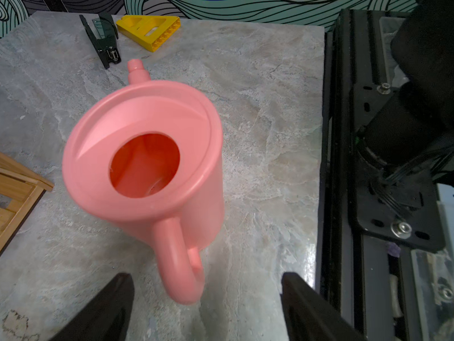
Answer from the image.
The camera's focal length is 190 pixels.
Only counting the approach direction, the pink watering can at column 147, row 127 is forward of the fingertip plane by 54 mm.
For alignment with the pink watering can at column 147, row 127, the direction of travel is left.
